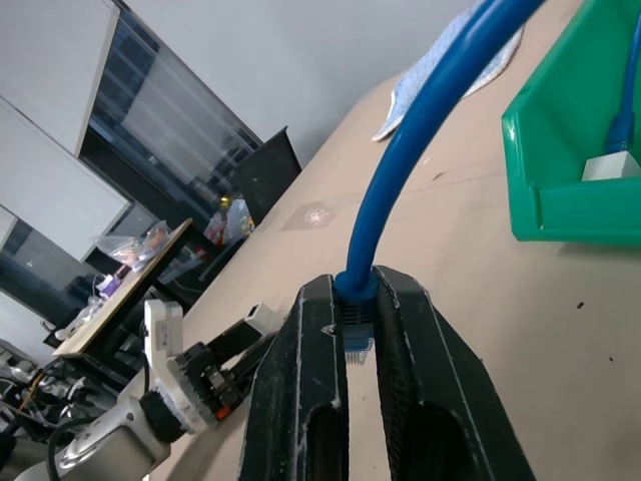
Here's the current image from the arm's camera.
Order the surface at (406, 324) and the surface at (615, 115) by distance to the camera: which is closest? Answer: The surface at (406, 324)
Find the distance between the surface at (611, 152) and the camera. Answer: 20.3 cm
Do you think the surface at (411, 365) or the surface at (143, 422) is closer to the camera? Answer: The surface at (411, 365)
